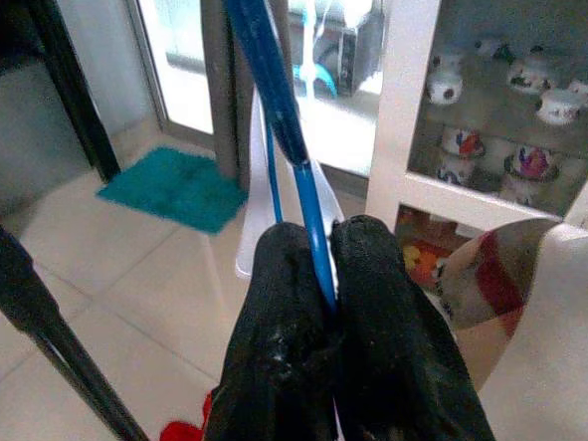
Is point (x=516, y=153) or is point (x=150, y=25) the farther one from the camera?
point (x=150, y=25)
Is point (x=274, y=298) nearer to the camera than point (x=508, y=236), or the other way round?
point (x=274, y=298)
What's the as-the-crow-flies distance from point (x=516, y=153) to point (x=390, y=164), in millimetres?
188
I need to know if point (x=149, y=75) is closer than 2700 mm to the camera. Yes or no?
Yes.
between point (x=390, y=164) and point (x=222, y=146) which is further from camera
point (x=222, y=146)
Estimate, in the real 3D scene, the distance from point (x=274, y=298) to point (x=222, y=146). Use millimetres.
1018
